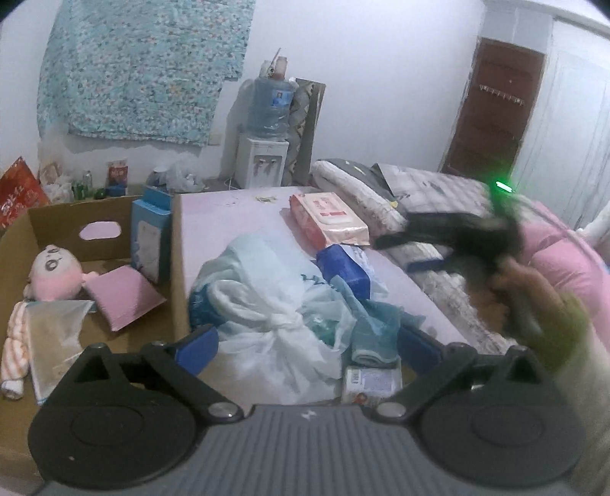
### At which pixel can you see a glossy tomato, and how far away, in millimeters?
I don't see the glossy tomato anywhere in the frame.

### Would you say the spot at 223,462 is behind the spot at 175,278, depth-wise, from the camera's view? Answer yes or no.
No

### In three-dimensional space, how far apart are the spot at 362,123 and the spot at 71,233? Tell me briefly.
I'd say 2157 mm.

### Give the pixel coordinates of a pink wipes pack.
328,221

